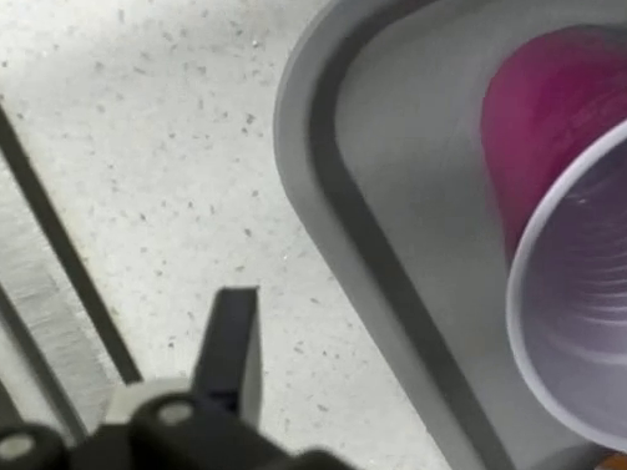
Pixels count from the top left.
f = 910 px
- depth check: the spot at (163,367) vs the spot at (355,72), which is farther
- The spot at (163,367)
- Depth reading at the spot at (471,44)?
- Roughly 28.8 centimeters
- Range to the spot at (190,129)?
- Roughly 30.0 centimeters
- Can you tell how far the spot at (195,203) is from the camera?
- Roughly 31.1 centimeters
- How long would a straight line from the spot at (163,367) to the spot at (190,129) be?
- Roughly 9.4 centimeters
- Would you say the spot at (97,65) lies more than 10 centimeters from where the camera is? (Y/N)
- Y
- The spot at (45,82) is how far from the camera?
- Roughly 29.3 centimeters
